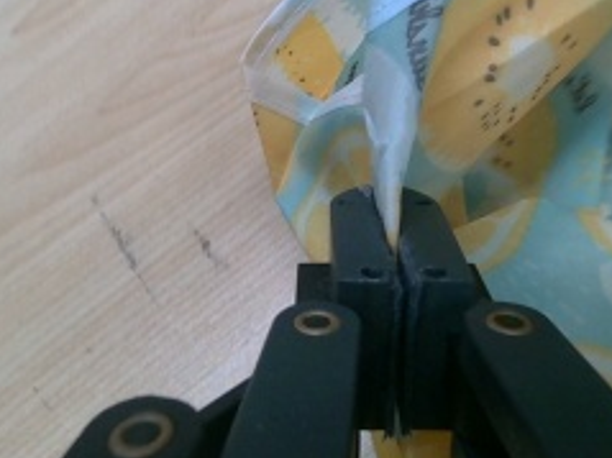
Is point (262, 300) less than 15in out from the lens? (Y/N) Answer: Y
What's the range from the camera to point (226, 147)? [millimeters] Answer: 169mm or so.
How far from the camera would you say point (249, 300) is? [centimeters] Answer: Estimated at 15.5cm.
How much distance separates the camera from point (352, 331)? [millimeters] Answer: The camera is 71mm from point (352, 331).
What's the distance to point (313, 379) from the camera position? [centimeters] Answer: Looks like 6.2cm.
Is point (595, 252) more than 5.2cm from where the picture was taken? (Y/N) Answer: Y
